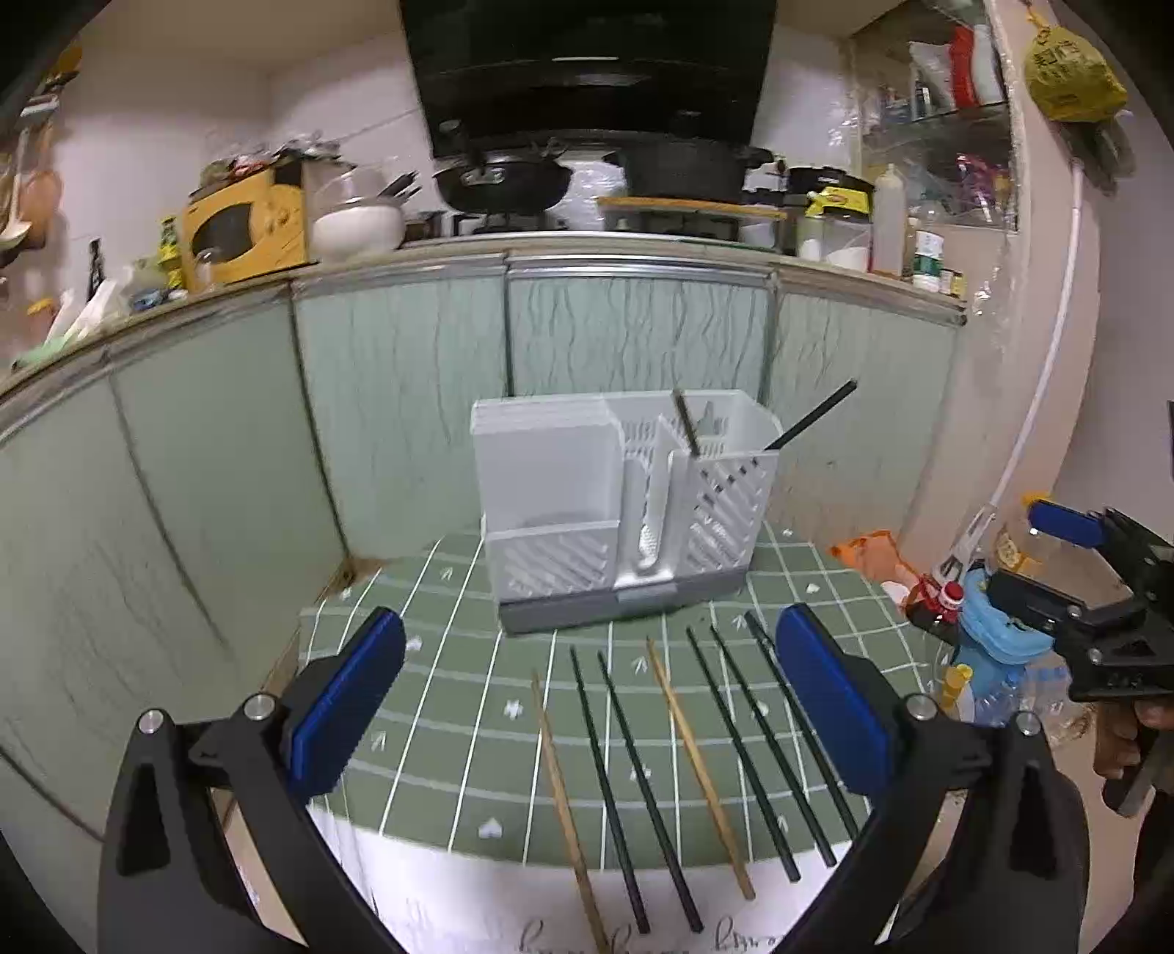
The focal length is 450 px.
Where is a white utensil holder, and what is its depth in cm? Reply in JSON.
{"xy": [605, 521], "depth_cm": 34.5}
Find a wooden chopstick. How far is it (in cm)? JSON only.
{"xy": [658, 671], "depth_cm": 34.5}
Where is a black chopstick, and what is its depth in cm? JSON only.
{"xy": [727, 717], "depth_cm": 30.3}
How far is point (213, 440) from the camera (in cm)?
54.7
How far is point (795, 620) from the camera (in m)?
0.099
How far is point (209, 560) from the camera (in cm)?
54.2
